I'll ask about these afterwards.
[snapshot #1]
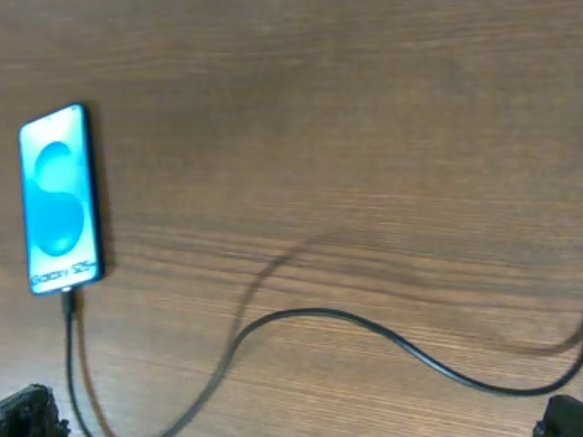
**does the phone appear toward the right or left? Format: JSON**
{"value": "left"}

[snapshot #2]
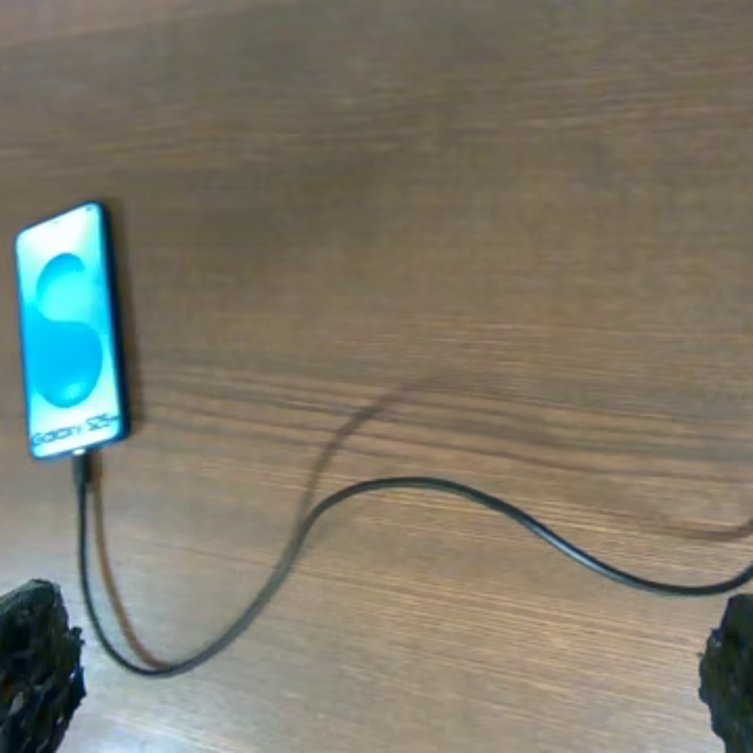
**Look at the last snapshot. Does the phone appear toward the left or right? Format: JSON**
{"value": "left"}

